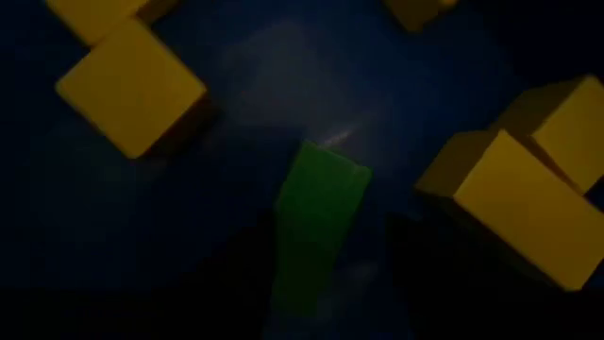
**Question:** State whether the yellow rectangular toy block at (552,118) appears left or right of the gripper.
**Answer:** Right, as far as I can tell.

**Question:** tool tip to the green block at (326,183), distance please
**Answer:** The gap is 0.6 inches.

